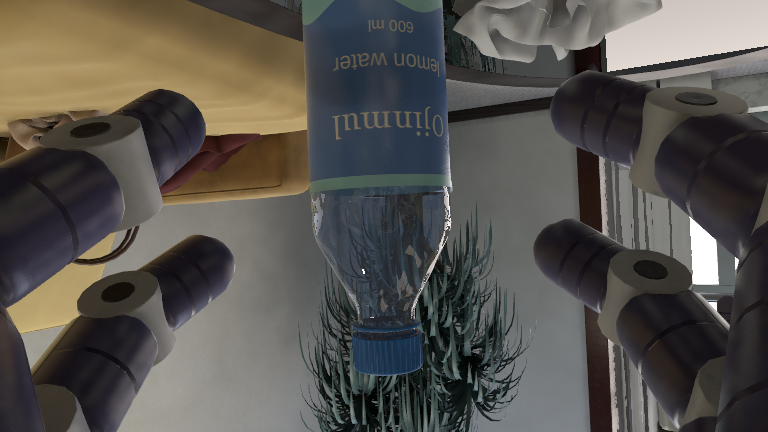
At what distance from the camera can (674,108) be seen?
145 mm

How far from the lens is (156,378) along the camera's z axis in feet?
7.52

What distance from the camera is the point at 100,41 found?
606 mm

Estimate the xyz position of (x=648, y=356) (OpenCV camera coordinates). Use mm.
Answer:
(78, 42, 159)

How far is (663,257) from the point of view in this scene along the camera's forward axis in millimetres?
186

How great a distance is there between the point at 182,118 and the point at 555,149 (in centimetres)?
302.5

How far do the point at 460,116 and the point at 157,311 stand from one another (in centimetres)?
318.1

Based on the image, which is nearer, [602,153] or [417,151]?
[602,153]

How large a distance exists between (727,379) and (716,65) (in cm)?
59.5

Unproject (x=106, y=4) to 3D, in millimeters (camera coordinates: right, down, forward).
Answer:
(-304, -231, 586)

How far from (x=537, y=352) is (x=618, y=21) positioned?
115.15 inches

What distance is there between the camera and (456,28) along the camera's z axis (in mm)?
392

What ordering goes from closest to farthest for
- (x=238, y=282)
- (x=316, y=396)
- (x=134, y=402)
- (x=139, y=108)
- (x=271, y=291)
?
1. (x=139, y=108)
2. (x=134, y=402)
3. (x=238, y=282)
4. (x=271, y=291)
5. (x=316, y=396)

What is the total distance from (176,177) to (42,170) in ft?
3.53

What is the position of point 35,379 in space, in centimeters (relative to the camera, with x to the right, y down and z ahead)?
(-9.6, 4.5, 14.8)

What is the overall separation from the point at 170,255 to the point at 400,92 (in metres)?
0.11

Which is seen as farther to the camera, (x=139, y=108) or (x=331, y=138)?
(x=331, y=138)

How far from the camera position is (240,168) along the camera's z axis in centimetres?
126.8

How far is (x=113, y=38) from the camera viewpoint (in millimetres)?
616

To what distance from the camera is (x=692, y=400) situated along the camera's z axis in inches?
5.49

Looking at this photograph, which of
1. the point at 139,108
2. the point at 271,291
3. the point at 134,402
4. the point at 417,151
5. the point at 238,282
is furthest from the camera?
the point at 271,291

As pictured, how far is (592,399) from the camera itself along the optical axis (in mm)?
2895

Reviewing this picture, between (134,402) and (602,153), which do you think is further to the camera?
(134,402)
